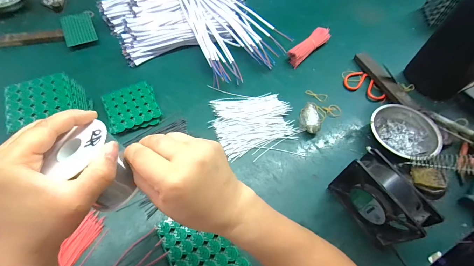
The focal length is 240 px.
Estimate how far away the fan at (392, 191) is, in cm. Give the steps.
Edges: (350, 162), (418, 239)
True size ≈ 15.7 cm
Size in pixels = sqrt((418 - 350)^2 + (239 - 162)^2) = 103 px
Distance = focal length * true size / size in pixels = 240 * 15.7 / 103 = 36.6 cm
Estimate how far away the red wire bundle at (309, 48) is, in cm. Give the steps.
Edges: (289, 62), (328, 28)
True size ≈ 13.5 cm
Size in pixels = sqrt((328 - 289)^2 + (62 - 28)^2) = 52 px
Distance = focal length * true size / size in pixels = 240 * 13.5 / 52 = 62.3 cm
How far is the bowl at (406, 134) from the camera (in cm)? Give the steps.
Edges: (371, 115), (441, 150)
True size ≈ 15.8 cm
Size in pixels = sqrt((441 - 371)^2 + (150 - 115)^2) = 78 px
Distance = focal length * true size / size in pixels = 240 * 15.8 / 78 = 48.6 cm
